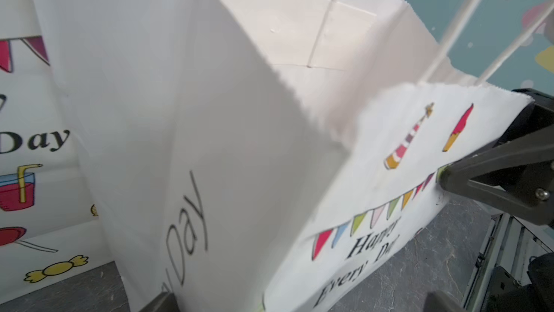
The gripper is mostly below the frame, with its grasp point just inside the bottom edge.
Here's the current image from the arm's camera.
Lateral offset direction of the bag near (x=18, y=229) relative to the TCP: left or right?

Left

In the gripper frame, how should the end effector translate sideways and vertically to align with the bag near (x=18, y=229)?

Left by 18.5 cm and down by 2.1 cm

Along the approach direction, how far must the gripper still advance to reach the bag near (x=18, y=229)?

About 6.9 cm

